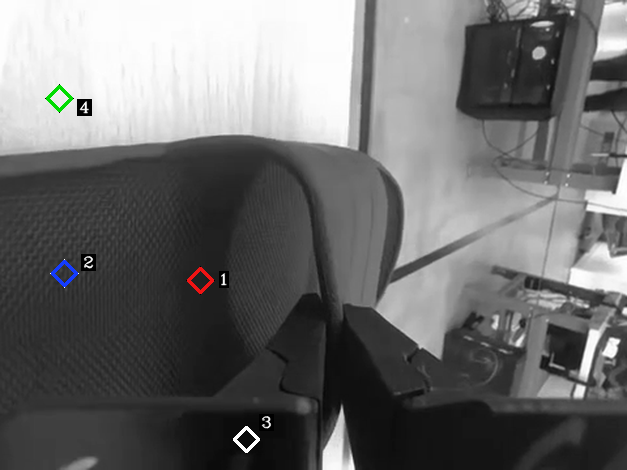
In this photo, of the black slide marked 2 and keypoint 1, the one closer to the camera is the black slide marked 2.
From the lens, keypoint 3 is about 3.6 centimeters away.
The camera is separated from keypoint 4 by 10.7 centimeters.
